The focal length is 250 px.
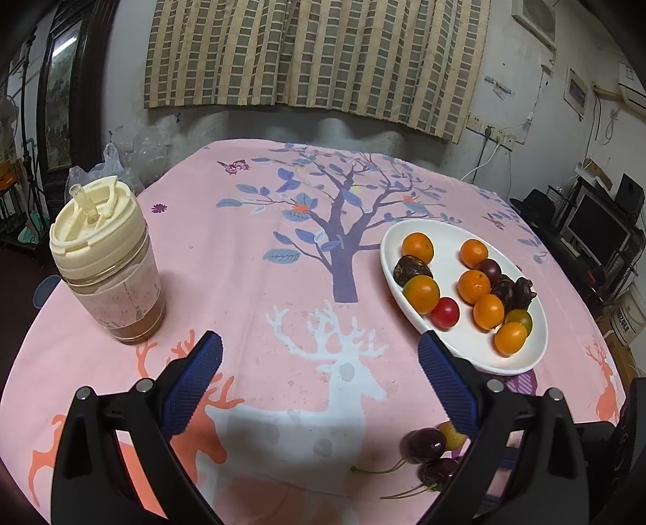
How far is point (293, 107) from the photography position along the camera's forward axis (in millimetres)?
898

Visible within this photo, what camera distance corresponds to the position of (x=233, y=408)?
149 mm

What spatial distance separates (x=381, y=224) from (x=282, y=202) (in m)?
0.157

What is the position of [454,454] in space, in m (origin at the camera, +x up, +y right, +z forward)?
(-0.154, 0.110, 0.136)

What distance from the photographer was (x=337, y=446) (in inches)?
5.56

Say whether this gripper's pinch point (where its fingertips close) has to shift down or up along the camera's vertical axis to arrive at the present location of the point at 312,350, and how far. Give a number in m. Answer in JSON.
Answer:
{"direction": "down", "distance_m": 0.036}

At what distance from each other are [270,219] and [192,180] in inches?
7.34

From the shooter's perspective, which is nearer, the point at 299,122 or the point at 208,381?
the point at 208,381

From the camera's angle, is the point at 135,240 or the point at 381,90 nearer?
the point at 135,240

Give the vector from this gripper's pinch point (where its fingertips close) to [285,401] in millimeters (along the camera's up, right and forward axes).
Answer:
(-65, -25, 32)

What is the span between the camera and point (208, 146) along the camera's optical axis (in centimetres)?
52.3

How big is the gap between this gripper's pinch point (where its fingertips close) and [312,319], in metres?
0.096

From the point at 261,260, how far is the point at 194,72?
1.015 m

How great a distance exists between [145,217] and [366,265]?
310 millimetres

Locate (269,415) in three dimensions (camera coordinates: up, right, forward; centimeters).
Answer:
(-10.6, -3.6, 15.2)

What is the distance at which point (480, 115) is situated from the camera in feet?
2.806

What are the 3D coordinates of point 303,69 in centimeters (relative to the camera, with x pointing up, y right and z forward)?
(69.6, -5.9, 67.6)

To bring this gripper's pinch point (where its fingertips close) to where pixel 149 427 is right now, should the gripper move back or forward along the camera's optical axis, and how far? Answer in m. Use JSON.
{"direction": "back", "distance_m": 0.086}

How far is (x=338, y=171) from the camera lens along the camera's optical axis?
50.1 centimetres

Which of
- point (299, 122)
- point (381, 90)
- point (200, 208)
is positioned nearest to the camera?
point (200, 208)

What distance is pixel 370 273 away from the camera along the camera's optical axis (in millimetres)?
278

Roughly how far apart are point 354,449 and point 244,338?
12.5 cm

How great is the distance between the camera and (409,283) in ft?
0.737

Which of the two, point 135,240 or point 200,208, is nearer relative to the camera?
point 135,240

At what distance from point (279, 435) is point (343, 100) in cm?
108.0

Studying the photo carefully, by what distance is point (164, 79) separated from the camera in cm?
70.5

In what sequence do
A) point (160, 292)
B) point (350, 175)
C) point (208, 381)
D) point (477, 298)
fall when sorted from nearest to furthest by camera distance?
point (208, 381)
point (160, 292)
point (477, 298)
point (350, 175)
